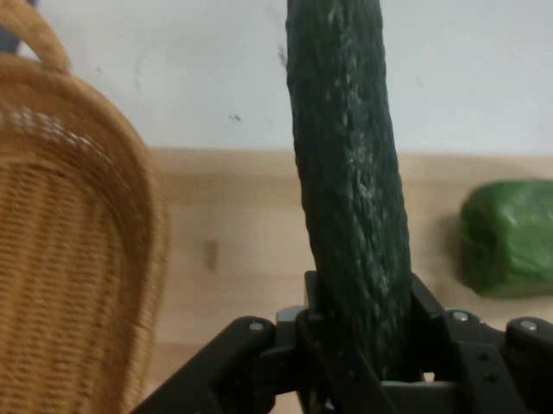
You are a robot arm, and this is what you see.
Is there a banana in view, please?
No, there isn't.
What's the range from the camera to the cucumber @ [350, 198]? In centimeters, please. Leave out the unit.
14.0
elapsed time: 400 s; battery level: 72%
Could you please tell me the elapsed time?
400 s
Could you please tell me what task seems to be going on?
Picking up or moving vegetables.
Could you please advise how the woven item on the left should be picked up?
Grip it by its rim or handle.
